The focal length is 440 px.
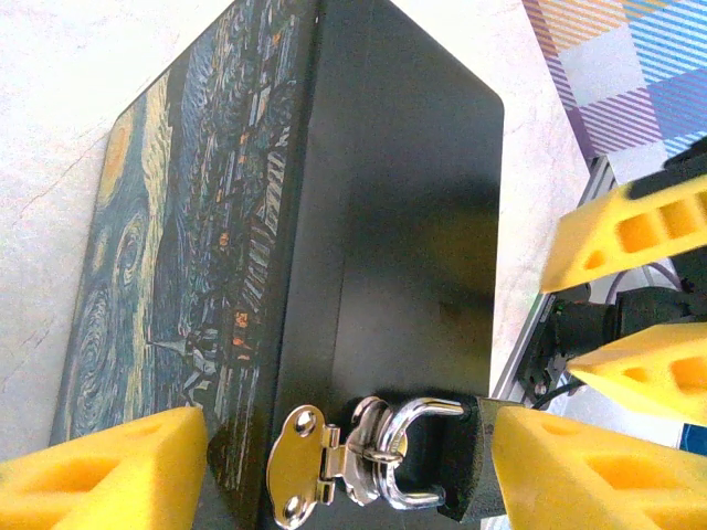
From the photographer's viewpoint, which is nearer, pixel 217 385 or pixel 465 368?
pixel 217 385

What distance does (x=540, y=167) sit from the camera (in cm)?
53.2

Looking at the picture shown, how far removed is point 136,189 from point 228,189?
0.084 metres

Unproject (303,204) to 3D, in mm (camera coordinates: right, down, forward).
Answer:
(-9, -13, 93)

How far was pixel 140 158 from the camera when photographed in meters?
0.182

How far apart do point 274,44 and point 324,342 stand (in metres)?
0.076

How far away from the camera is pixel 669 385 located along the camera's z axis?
0.424ft

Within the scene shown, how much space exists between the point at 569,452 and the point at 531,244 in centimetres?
48.0

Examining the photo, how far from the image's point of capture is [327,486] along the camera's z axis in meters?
0.090

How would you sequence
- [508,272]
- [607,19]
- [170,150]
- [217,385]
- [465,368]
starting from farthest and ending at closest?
[607,19]
[508,272]
[170,150]
[465,368]
[217,385]

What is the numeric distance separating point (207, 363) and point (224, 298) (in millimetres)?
17

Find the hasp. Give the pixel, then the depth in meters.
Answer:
[304,464], 0.086 meters

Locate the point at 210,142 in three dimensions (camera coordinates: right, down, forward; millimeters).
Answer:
(-41, -37, 130)

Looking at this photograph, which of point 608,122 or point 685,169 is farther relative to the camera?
point 608,122

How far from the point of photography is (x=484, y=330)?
134 millimetres

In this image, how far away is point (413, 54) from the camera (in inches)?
4.69

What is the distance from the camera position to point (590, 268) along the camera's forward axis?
0.453ft

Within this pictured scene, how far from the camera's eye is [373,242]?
10.6 cm
